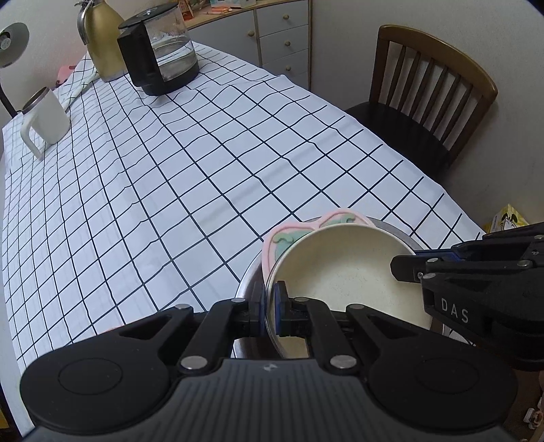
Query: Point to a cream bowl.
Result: 343,265
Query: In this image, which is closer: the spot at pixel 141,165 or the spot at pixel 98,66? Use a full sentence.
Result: In the depth comparison of the spot at pixel 141,165 and the spot at pixel 98,66, the closer one is the spot at pixel 141,165.
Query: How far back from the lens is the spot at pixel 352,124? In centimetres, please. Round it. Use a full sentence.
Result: The spot at pixel 352,124 lies at roughly 35 centimeters from the camera.
